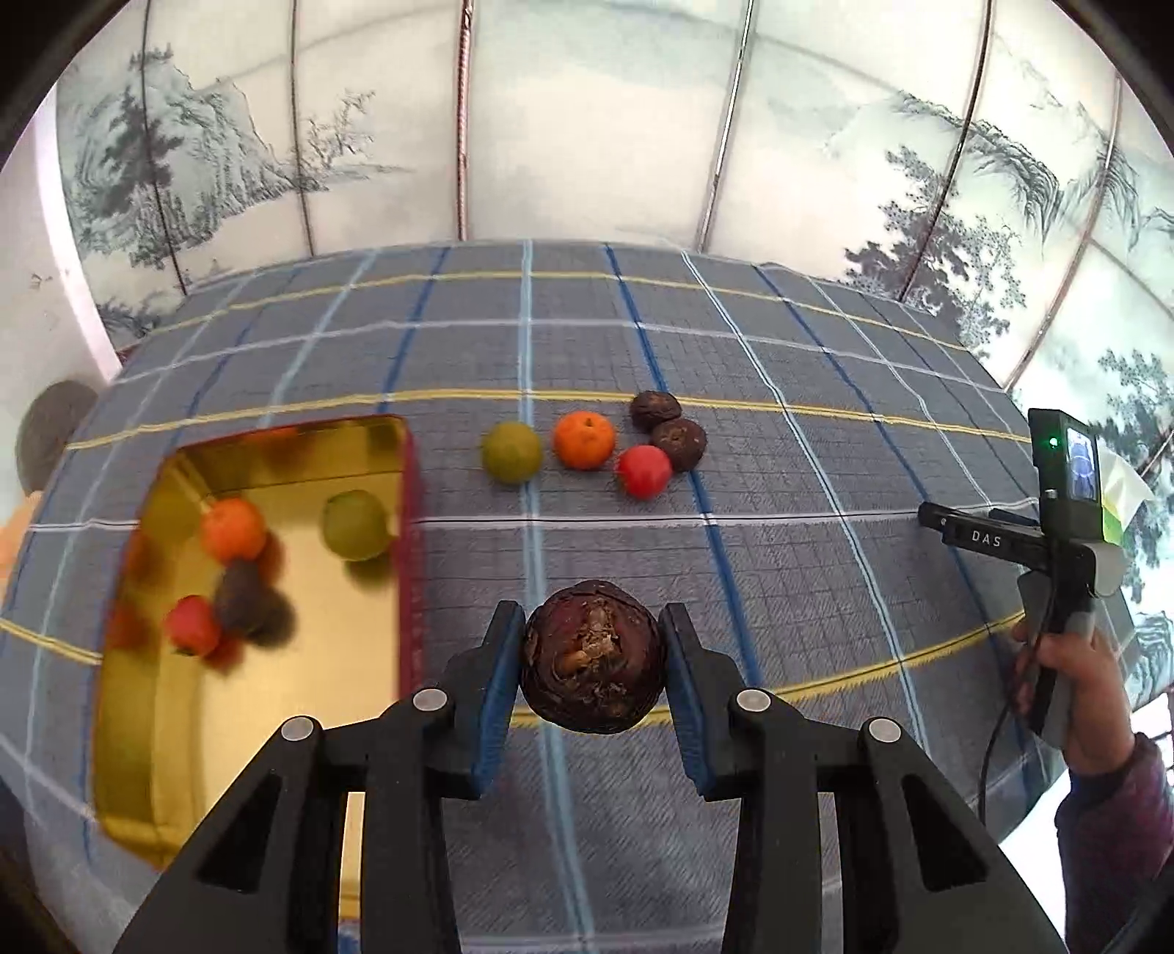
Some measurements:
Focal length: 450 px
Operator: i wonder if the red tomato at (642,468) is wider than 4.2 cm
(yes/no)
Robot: no
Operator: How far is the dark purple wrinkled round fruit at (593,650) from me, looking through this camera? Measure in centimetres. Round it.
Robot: 9 cm
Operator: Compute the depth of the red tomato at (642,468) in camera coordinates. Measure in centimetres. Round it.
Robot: 25 cm
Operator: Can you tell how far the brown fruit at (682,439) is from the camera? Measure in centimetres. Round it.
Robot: 27 cm
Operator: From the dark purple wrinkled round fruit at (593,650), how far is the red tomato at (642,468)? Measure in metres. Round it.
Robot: 0.17 m
